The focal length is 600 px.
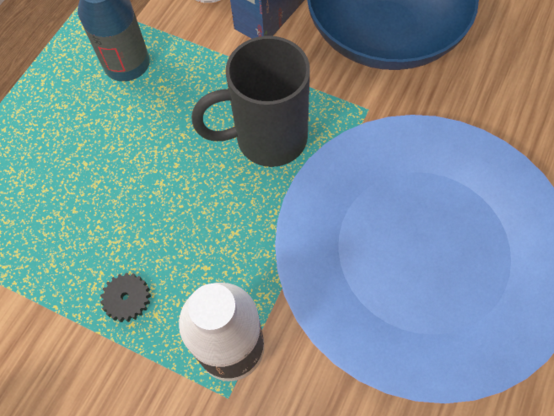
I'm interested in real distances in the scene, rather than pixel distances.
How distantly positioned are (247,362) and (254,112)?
196mm

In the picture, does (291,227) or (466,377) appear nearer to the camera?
(466,377)

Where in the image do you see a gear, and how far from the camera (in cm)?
(131, 303), 51.4 cm

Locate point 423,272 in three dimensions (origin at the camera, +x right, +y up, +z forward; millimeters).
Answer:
(128, -56, 521)

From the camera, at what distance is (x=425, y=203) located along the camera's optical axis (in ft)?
1.80

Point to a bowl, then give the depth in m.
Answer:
[391,1], 0.647 m

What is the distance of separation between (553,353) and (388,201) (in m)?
0.18

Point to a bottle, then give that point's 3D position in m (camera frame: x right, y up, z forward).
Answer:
(223, 331), at (-0.035, -0.079, 0.392)

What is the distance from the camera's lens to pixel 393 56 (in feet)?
2.02

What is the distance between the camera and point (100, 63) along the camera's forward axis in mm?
608

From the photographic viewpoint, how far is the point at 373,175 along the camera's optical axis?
559mm

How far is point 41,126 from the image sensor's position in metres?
0.60

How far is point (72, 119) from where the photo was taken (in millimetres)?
601

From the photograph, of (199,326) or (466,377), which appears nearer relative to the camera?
(199,326)

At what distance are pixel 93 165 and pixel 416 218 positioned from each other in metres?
0.31

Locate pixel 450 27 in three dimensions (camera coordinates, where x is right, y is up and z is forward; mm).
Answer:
(179, 186, 612)

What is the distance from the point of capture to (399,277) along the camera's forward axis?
1.706 ft

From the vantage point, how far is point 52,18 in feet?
5.60

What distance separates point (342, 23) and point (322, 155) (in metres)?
0.17
